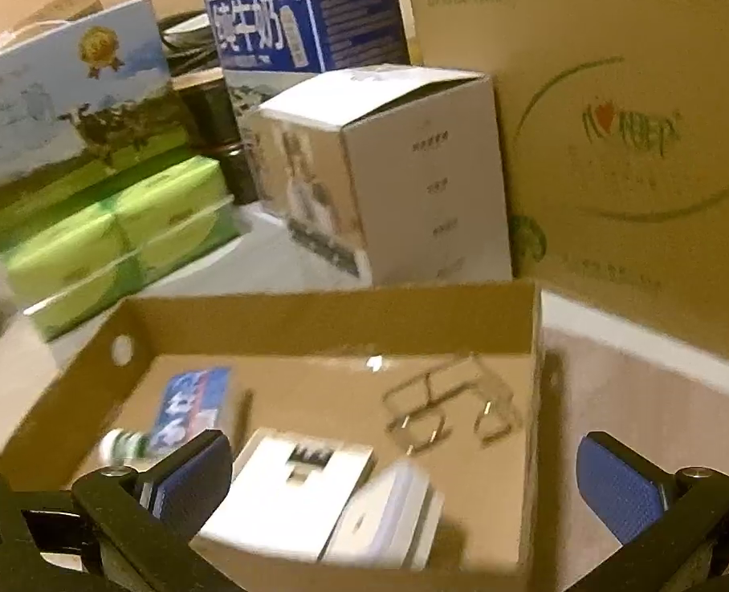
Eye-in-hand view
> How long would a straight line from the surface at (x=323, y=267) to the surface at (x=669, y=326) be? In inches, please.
About 10.4 inches
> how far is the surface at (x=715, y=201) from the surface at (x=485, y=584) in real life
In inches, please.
About 10.0 inches
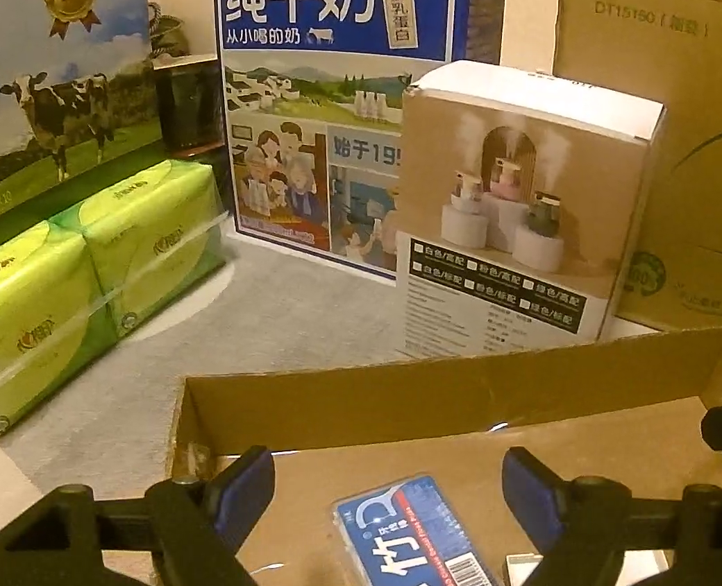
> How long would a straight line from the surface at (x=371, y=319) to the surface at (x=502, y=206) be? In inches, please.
About 6.2 inches
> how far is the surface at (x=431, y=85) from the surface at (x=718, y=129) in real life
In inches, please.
About 8.0 inches
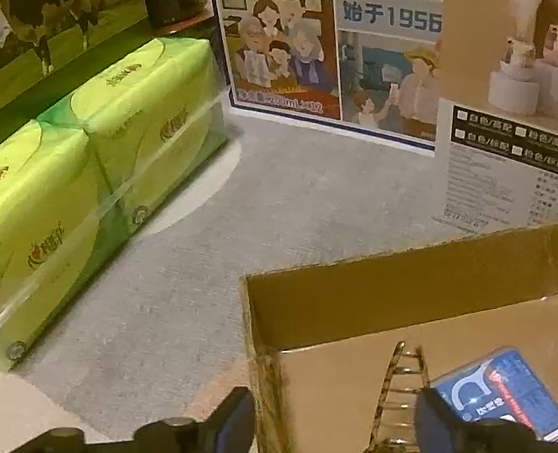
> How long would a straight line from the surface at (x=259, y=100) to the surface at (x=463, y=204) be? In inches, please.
About 8.7 inches
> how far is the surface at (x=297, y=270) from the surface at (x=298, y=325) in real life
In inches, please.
About 1.6 inches
